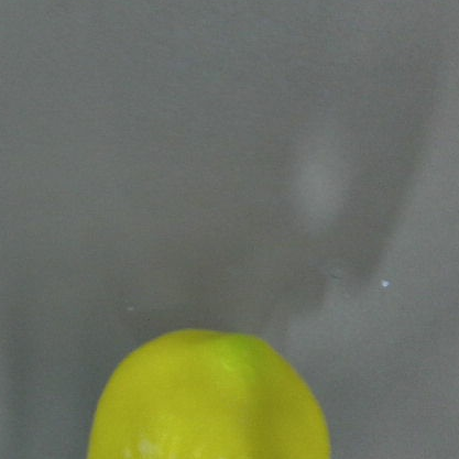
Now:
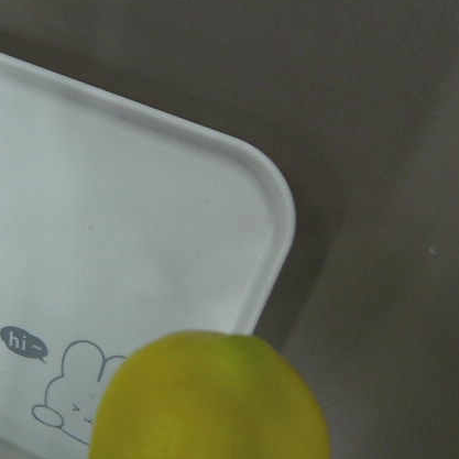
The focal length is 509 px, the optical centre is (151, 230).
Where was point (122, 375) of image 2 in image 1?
moved
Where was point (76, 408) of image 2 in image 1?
out of view
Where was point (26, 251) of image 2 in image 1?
out of view
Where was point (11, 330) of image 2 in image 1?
out of view
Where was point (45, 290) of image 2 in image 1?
out of view
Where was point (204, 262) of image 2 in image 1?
out of view
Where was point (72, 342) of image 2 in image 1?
out of view
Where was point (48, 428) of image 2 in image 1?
out of view
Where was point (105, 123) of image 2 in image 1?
out of view
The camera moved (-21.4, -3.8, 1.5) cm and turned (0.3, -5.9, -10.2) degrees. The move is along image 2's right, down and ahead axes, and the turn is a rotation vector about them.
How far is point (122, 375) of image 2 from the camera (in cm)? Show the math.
Match in image 1: it moved, so can't triangulate
Estimated depth ≈ 15.0 cm
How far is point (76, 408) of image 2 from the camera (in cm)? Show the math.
Match in image 1: out of view, so can't triangulate
Estimated depth ≈ 27.5 cm
